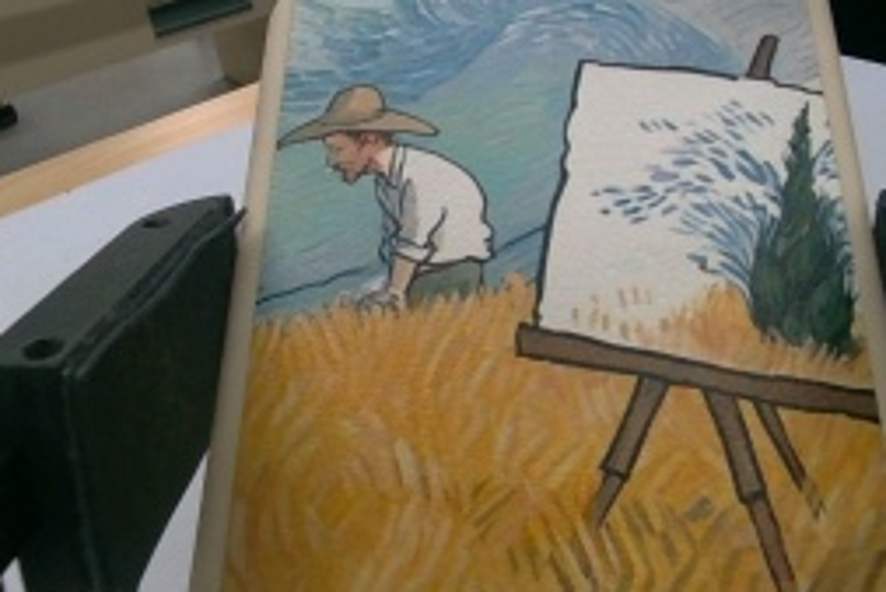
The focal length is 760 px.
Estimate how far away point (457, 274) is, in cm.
8.1
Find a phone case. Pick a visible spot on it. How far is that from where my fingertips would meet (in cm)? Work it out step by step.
Where the fingertips would meet: pixel (539, 238), depth ~ 11.4 cm
Phone case: pixel (562, 411), depth ~ 7.8 cm
Ahead = object depth - fingertip depth = 7.8 - 11.4 = -3.6 cm
Right of the fingertips ~ -0.1 cm
Down from the fingertips ~ 1.5 cm
Straight-line distance = sqrt(ahead**2 + right**2 + down**2) = sqrt((-3.6)**2 + (-0.1)**2 + 1.5**2) = 3.9 cm
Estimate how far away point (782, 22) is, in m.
0.09
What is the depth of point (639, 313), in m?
0.08
